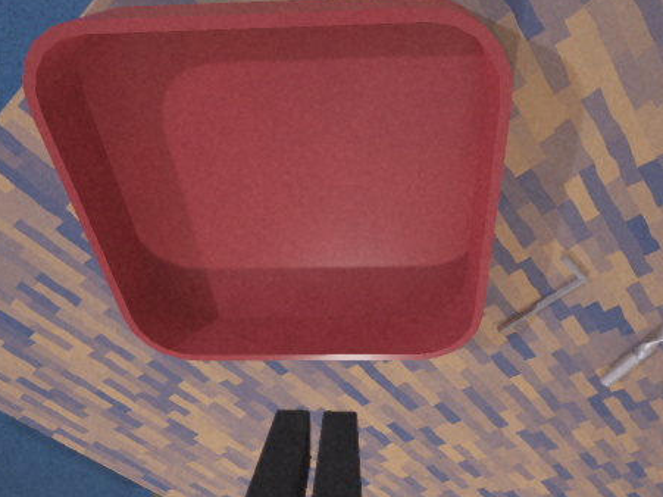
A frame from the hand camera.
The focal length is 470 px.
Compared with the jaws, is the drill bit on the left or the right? Right
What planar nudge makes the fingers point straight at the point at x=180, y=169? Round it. 12 centimeters to the left / 1 centimeter up
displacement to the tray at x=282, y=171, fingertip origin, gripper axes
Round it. 5 centimeters to the left / 1 centimeter up / 24 centimeters forward
